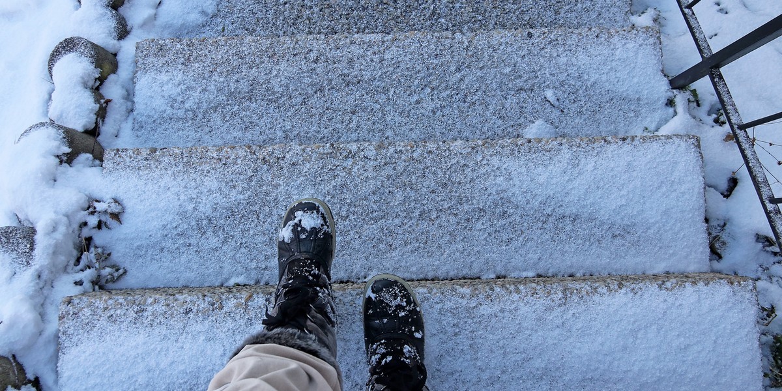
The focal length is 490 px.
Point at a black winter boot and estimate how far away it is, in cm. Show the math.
Pixel: (304, 283)
Endpoints: (301, 350), (307, 199)
Span in pixels = √((307 - 301)² + (350 - 199)²) = 151 px
Real span ≈ 27.3 cm
Depth = focal length × real span / span in pixels = 490 × 27.3 / 151 = 88.6 cm
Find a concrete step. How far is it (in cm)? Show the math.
Pixel: (413, 206)
Endpoints: (98, 234), (704, 202)
Span in pixels = √((704 - 98)² + (234 - 202)²) = 607 px
Real span ≈ 117.8 cm
Depth = focal length × real span / span in pixels = 490 × 117.8 / 607 = 95.1 cm
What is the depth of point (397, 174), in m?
0.95
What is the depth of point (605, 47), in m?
1.06
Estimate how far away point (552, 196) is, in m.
0.94
